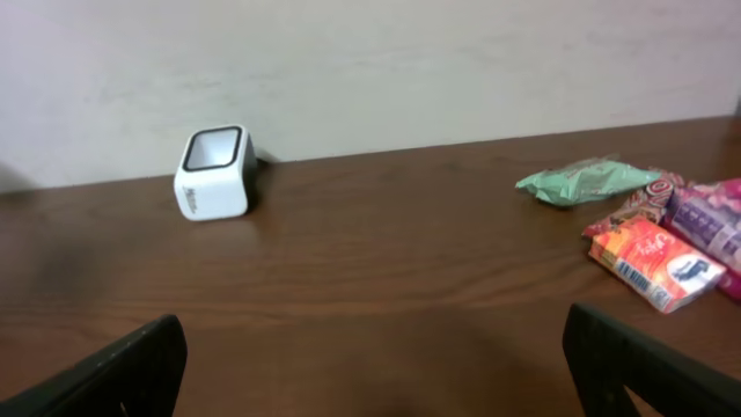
the green packet camera range ... 40.3cm
the green packet left-right offset ... right: 24.5cm
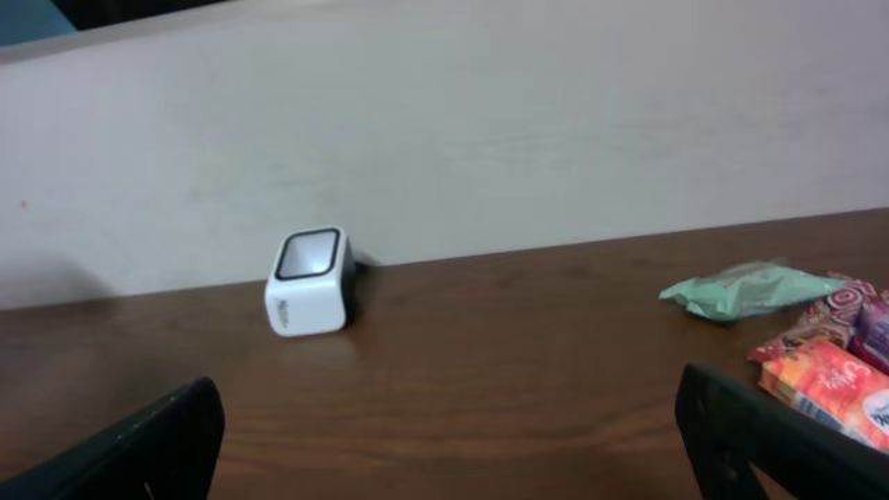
the green packet camera range ... 39.9cm
the orange pack near (820,379) left-right offset ... right: 25.3cm
